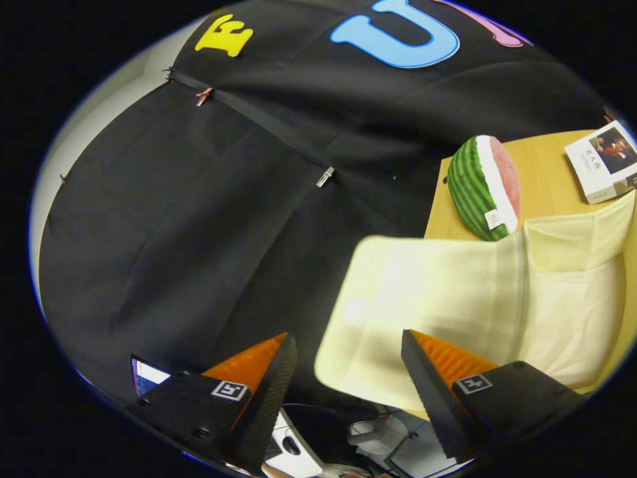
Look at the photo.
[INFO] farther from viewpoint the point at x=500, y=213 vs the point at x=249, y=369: The point at x=500, y=213.
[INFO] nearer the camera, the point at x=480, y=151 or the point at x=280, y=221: The point at x=480, y=151.
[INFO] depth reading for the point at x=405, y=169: 77 cm.
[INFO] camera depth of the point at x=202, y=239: 64 cm.
